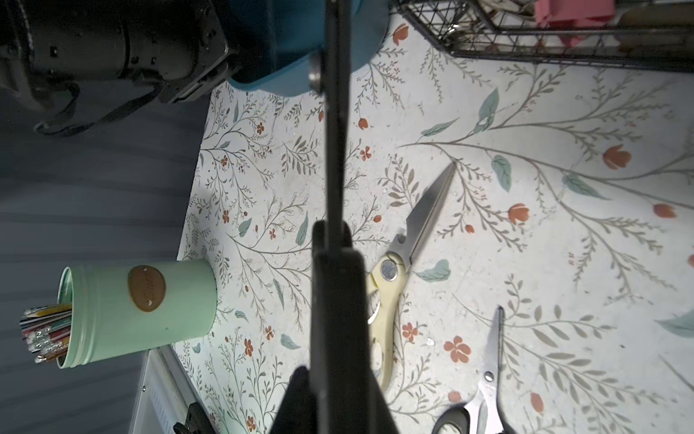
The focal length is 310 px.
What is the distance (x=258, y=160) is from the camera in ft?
1.241

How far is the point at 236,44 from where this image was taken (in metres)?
0.218

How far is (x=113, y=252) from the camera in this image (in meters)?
0.491

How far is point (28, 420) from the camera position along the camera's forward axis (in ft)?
1.590

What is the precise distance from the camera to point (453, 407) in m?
0.214

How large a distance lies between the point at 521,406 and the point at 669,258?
0.107 meters

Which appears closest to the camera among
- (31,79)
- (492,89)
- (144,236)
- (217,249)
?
(31,79)

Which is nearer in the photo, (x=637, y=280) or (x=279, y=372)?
(x=637, y=280)

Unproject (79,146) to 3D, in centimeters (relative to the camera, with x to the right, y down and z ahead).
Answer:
(-37.5, -9.2, 41.4)

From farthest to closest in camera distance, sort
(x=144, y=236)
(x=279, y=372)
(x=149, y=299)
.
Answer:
(x=144, y=236), (x=149, y=299), (x=279, y=372)

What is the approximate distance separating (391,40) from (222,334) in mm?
382

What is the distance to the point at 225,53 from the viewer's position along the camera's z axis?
0.693 ft

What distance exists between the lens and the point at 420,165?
0.239 m

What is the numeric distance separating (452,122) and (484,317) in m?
0.128

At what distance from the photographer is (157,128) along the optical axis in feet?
1.564

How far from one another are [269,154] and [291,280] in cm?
14.2

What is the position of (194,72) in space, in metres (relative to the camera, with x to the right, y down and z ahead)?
(-0.115, -0.102, 0.225)

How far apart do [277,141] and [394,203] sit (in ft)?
0.572

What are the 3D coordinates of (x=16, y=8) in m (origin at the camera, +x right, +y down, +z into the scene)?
(-0.163, -0.096, 0.142)

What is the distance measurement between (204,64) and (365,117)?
0.135 meters

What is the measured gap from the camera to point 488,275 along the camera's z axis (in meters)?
0.205

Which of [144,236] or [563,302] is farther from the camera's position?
[144,236]

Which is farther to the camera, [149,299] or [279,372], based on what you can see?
[149,299]
